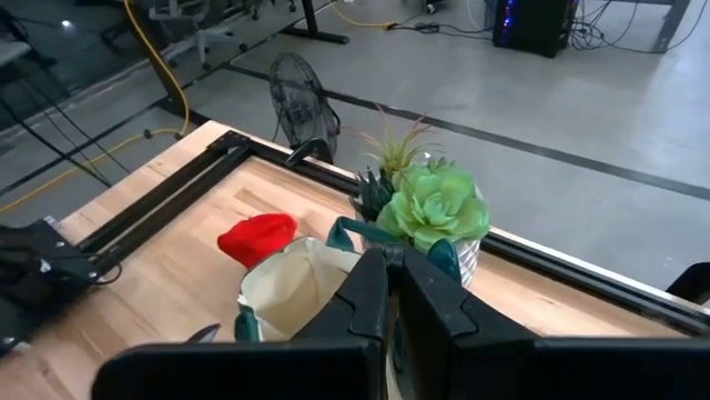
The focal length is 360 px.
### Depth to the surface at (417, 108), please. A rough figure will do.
94 in

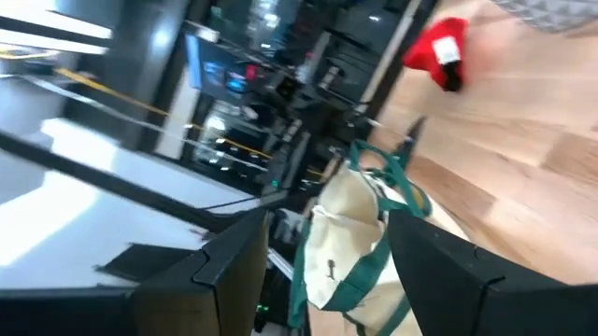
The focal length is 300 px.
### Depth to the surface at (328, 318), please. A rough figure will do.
21 in

